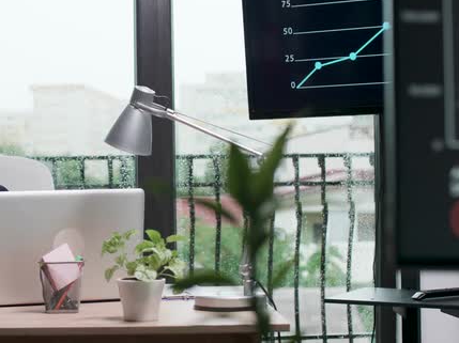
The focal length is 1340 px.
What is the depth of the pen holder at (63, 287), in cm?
292.3
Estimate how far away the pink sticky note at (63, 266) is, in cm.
291.5
